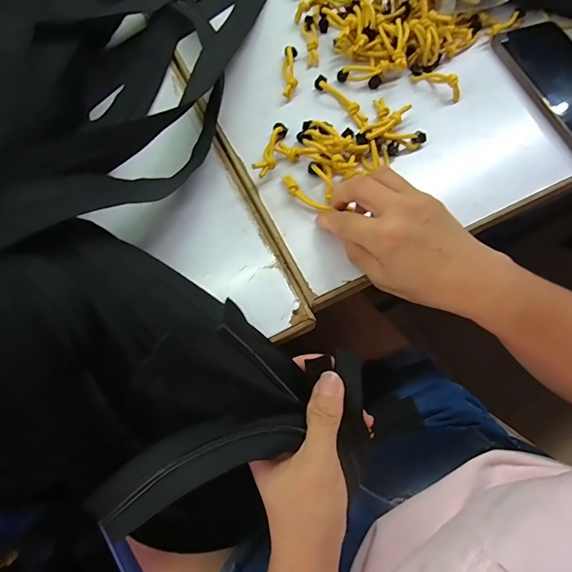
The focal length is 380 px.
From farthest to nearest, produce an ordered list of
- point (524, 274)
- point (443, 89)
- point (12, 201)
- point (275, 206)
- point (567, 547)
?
1. point (443, 89)
2. point (275, 206)
3. point (524, 274)
4. point (12, 201)
5. point (567, 547)

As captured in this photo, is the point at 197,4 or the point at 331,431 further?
the point at 197,4

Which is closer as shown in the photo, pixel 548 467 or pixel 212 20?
pixel 548 467

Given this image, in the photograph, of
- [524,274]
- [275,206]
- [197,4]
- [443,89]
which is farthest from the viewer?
[197,4]

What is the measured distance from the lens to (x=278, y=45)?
1.253ft

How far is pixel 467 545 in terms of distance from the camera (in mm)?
202

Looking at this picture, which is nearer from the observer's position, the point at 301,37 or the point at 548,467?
the point at 548,467

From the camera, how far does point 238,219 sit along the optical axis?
31.3cm

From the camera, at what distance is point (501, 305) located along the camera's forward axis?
0.804 feet

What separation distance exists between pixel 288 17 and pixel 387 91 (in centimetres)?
14.1

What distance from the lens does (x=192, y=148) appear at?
0.338 m

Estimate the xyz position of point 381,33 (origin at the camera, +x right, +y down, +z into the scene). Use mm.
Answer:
(91, -240, 349)

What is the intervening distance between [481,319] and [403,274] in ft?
0.214

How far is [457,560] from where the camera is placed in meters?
0.199

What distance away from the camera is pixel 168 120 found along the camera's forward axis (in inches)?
11.85

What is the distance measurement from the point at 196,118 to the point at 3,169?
18.3 cm

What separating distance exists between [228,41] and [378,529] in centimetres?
44.9

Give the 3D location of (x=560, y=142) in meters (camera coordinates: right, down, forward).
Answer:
(0.252, -0.132, 0.333)

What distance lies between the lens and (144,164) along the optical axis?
337 mm

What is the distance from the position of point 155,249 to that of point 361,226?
0.159 m

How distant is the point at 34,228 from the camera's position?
8.50 inches

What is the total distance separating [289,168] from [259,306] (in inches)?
4.98

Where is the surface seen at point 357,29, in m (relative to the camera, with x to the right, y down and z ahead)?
(0.069, -0.246, 0.353)
